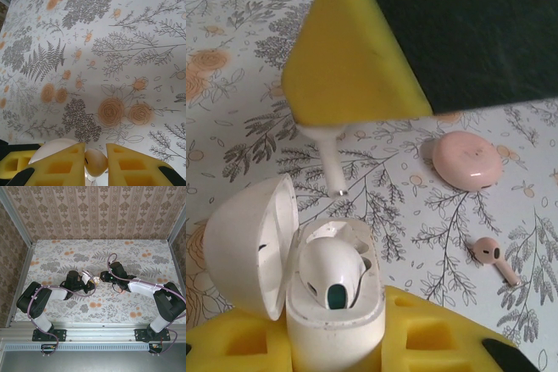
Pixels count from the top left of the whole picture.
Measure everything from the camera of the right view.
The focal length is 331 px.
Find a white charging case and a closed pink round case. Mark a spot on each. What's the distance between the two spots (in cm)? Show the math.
White charging case: at (335, 319), depth ≈ 5.9 cm
Closed pink round case: at (469, 160), depth ≈ 22.5 cm
Gap in the image plane ≈ 10.3 cm
Depth gap = 22.5 - 5.9 = 16.6 cm
Total distance = √(gap in the image plane² + depth gap²) = √(10.3² + 16.6²) = 19.5 cm
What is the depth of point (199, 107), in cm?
24.0
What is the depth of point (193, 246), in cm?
17.4
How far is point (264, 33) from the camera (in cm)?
32.0
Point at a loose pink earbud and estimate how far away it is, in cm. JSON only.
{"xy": [494, 257], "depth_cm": 18.7}
